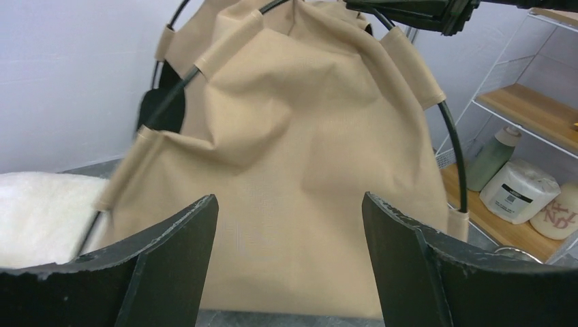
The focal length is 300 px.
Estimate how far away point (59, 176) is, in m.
0.47
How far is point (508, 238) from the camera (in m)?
0.65
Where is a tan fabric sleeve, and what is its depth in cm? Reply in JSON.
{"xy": [402, 51], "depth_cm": 24.2}
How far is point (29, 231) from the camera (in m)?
0.40
